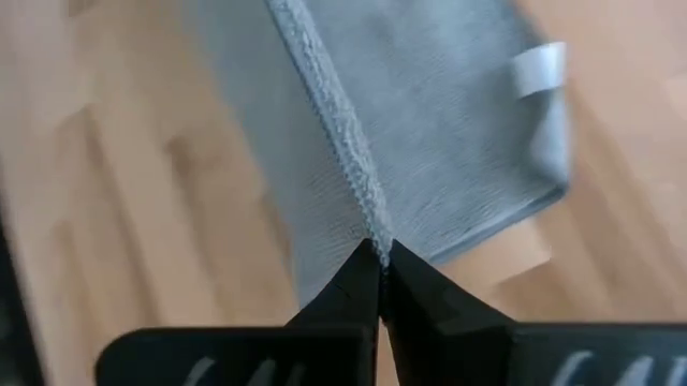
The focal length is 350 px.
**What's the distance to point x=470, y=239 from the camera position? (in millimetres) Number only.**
184

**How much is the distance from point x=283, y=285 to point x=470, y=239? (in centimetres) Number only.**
10.9

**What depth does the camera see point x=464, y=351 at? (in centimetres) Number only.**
4.7

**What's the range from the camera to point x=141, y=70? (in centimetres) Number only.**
24.5

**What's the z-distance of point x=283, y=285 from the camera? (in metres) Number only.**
0.204

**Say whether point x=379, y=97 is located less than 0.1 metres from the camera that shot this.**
no

